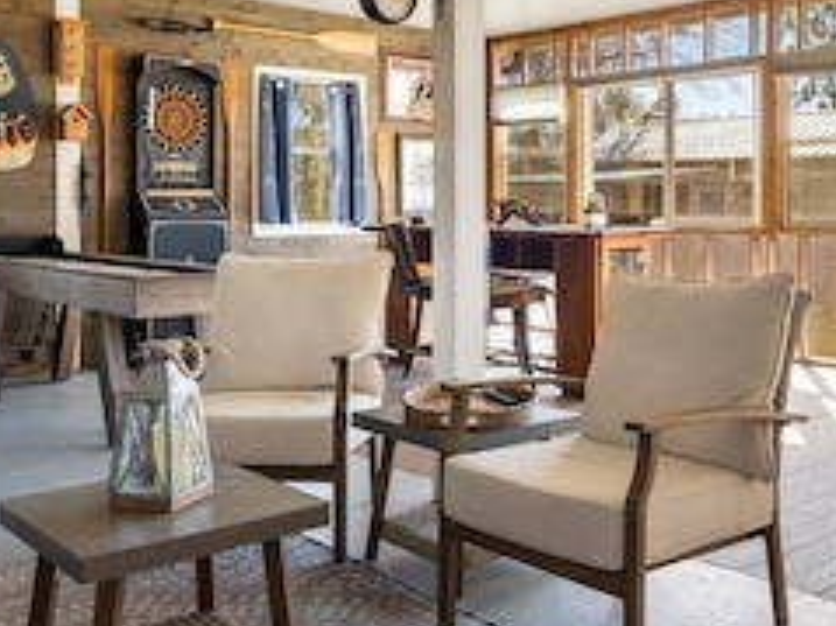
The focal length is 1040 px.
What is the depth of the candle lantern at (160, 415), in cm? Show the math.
Opposite edges: (161, 341), (160, 513)
Physical size ≈ 35.9 cm
Apparent size = √((161 - 160)² + (513 - 341)²) = 172 px
Depth = focal length × physical size / apparent size = 1040 × 35.9 / 172 = 217.1 cm
